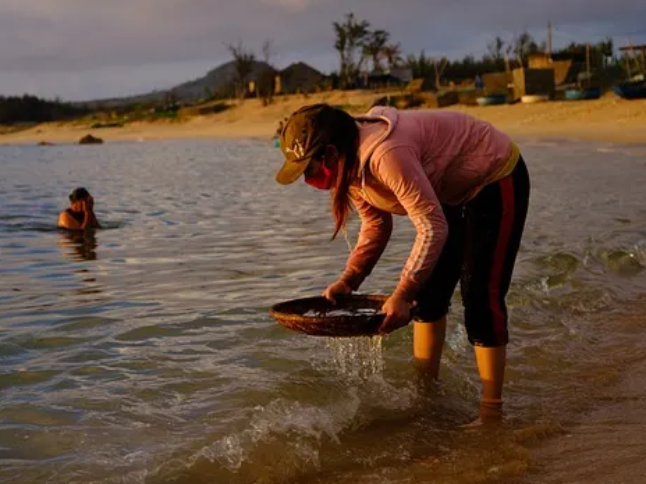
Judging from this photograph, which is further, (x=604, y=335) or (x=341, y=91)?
(x=341, y=91)

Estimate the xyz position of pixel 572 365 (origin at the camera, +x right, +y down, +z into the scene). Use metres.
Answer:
(1.35, 0.67, 5.12)

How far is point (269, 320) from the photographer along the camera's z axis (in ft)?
20.7

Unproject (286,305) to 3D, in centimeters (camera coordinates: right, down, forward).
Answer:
(-16, 28, 418)

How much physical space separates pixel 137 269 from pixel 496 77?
3667cm

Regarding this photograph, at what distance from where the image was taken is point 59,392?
481 cm

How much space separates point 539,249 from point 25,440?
580 centimetres

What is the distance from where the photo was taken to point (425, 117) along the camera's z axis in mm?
3764

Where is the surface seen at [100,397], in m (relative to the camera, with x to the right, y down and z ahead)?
(-1.12, 0.79, 4.71)

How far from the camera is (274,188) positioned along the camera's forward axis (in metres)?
18.3

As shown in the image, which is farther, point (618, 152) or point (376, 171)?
point (618, 152)

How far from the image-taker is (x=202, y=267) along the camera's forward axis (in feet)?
29.0

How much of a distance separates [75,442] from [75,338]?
6.79 ft

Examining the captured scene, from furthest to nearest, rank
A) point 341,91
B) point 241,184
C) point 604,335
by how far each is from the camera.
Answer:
point 341,91
point 241,184
point 604,335

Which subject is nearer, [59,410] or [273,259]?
[59,410]

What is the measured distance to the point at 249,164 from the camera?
85.6ft

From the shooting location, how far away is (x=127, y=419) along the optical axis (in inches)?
172

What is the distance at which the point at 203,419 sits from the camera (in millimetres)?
4358

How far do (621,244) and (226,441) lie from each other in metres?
5.82

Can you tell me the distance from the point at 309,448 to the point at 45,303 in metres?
3.96

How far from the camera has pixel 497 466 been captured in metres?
3.66

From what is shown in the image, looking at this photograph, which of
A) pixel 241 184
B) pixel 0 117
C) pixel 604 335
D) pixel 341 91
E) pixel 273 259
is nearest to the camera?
pixel 604 335

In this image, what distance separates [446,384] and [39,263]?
608 cm
